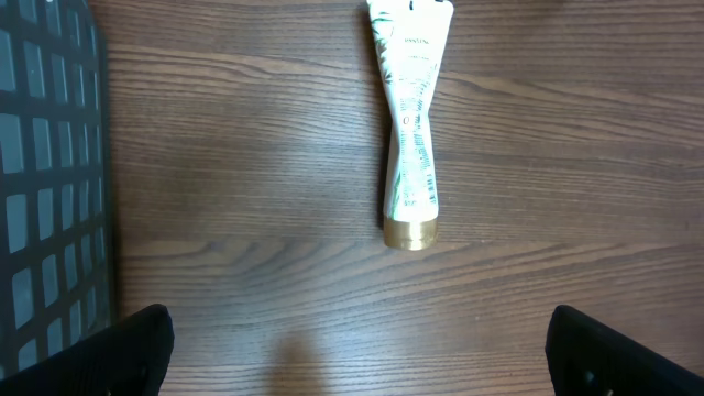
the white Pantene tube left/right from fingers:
right: 1.8 inches
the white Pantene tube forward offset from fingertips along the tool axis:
9.6 inches
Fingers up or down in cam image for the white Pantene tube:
up
